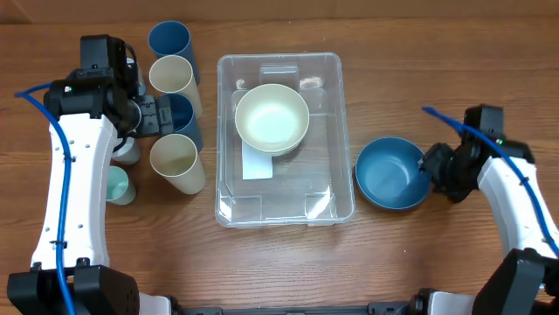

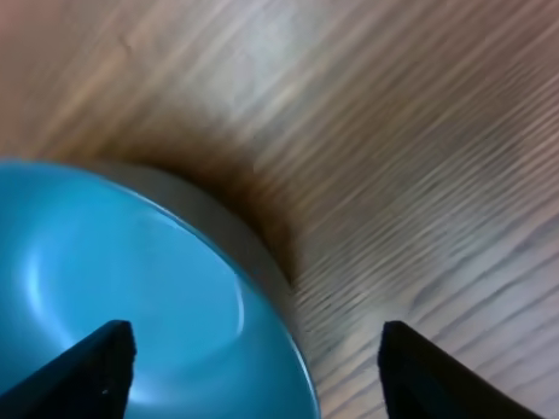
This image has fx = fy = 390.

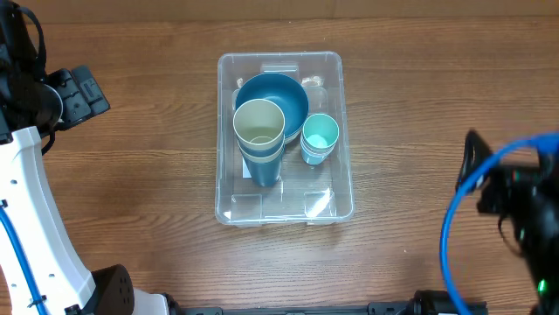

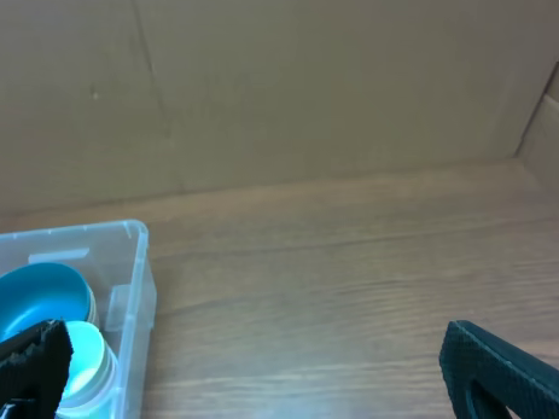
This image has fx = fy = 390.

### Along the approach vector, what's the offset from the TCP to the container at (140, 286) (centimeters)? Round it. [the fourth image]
Around 31 cm to go.

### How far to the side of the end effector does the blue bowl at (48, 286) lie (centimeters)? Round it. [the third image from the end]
Best guess: 10 cm left.

